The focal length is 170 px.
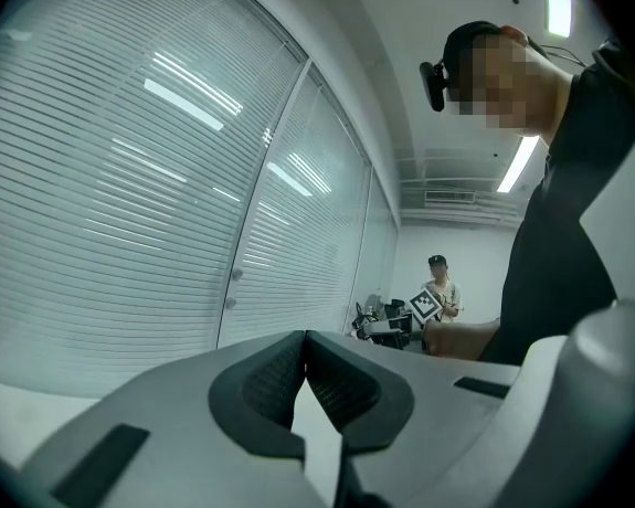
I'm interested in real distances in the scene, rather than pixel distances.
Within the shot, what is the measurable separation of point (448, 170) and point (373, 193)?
2.346 m

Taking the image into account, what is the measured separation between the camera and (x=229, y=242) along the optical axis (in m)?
0.542

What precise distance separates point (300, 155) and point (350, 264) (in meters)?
1.018

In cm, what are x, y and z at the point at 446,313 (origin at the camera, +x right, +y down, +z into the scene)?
(154.8, 70.5, 167.6)

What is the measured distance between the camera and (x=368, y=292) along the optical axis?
6.929 ft

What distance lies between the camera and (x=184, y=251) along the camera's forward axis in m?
0.421

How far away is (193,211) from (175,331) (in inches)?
15.49

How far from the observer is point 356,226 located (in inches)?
60.30

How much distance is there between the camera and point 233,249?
0.558 meters

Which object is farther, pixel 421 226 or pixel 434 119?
pixel 421 226

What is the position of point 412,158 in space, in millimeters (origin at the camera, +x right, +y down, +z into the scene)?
(1822, -1797, 2689)

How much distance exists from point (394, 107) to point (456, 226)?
293.5 cm

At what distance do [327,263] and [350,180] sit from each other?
0.751 meters

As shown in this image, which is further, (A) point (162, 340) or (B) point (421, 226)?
(B) point (421, 226)

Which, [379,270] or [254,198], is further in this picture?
[379,270]

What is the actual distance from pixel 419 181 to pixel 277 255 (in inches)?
142.36

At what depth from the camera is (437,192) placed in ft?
9.932

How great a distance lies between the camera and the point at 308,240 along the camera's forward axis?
951 millimetres

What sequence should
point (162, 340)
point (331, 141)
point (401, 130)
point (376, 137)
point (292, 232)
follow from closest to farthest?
point (162, 340) → point (292, 232) → point (331, 141) → point (376, 137) → point (401, 130)

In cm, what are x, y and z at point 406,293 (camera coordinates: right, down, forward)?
(199.2, 87.2, 345.0)

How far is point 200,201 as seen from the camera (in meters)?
0.441

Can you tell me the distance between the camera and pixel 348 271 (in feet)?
4.880

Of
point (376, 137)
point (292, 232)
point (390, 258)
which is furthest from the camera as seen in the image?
point (390, 258)
